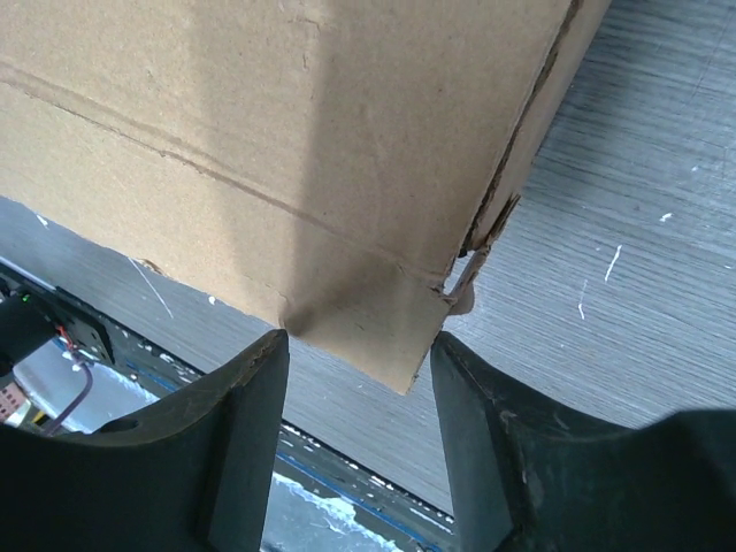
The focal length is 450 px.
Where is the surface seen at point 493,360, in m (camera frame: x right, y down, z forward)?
(0.066, 0.040, 0.227)

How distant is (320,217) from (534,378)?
157 mm

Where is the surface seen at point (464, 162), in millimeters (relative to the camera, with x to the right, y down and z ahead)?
(21, -24, 93)

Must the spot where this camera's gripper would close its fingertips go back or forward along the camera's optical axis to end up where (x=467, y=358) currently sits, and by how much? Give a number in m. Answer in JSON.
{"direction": "back", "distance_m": 0.038}

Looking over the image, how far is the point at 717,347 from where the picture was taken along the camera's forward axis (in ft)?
0.547

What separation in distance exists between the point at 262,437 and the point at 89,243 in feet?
1.097

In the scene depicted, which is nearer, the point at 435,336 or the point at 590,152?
the point at 435,336

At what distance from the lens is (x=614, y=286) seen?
17.2cm

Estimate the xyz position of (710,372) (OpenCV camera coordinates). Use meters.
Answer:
(0.136, 0.035, 0.174)

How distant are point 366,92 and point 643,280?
0.433 feet

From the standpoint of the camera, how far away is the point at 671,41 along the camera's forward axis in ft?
0.399

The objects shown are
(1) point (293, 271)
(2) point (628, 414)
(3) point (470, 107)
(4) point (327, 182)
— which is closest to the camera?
(3) point (470, 107)

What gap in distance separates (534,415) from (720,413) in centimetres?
4.3

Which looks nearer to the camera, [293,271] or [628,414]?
[293,271]

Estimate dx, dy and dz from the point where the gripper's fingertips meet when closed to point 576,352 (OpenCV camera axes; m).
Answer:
(0.098, 0.014, 0.050)

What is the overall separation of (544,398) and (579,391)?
14.6 cm

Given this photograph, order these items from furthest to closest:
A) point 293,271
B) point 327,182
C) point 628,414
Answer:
1. point 628,414
2. point 293,271
3. point 327,182

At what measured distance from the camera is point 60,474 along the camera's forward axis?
0.143ft

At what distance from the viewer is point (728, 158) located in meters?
0.131

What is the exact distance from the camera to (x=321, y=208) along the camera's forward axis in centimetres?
11.2

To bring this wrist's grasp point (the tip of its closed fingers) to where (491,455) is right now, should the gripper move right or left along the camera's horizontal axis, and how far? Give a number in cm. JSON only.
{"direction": "right", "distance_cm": 2.4}

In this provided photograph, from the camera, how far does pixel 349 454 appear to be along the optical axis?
14.69 inches

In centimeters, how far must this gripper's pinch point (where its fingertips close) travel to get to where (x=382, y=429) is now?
19.4

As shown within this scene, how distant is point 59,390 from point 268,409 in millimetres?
782

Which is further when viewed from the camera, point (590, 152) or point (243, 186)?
point (590, 152)

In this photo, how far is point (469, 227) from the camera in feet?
0.334

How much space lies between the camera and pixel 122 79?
118mm
